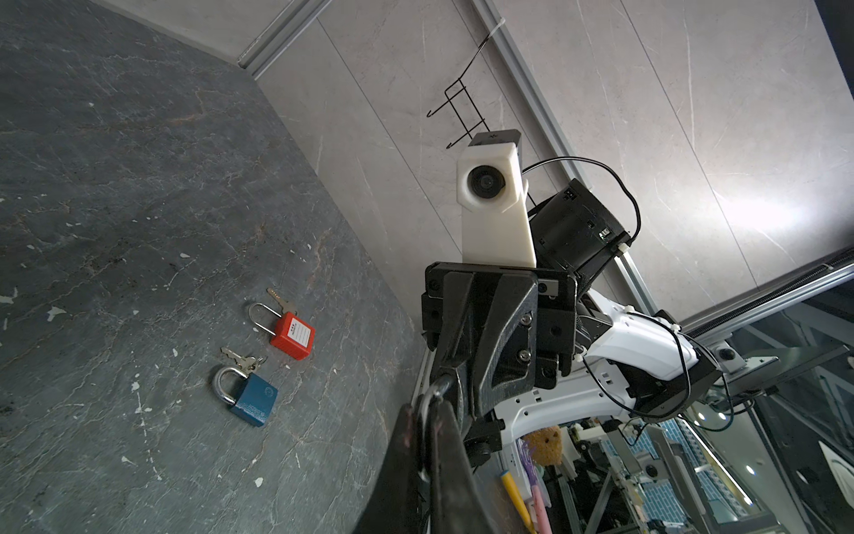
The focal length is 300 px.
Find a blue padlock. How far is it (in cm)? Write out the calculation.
Location: (253, 405)
Endpoints: (215, 374), (271, 410)
Apparent size = √((271 - 215)² + (410 - 374)²) = 67 px
True size ≈ 6.3 cm
Distance = focal length × true size / apparent size = 300 × 6.3 / 67 = 28.2 cm
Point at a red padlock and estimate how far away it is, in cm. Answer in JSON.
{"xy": [292, 340], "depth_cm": 36.4}
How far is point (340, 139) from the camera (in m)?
0.713
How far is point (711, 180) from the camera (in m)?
0.611
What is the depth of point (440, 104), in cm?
65.8
